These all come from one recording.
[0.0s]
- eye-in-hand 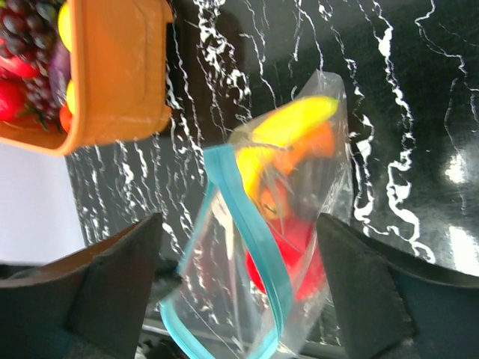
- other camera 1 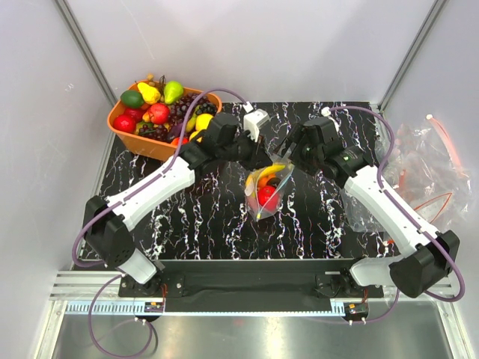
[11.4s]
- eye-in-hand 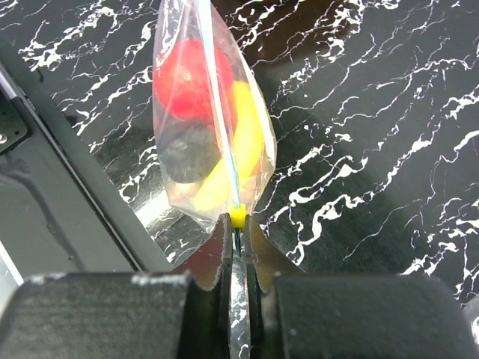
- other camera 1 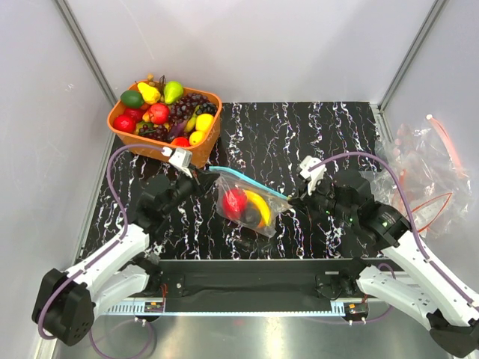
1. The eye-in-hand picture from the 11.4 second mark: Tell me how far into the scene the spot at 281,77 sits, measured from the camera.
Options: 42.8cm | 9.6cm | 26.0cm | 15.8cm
42.8cm
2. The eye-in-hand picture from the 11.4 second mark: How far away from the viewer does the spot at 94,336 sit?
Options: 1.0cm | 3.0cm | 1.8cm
3.0cm
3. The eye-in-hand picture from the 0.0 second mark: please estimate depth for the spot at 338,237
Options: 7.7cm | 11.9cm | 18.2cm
11.9cm
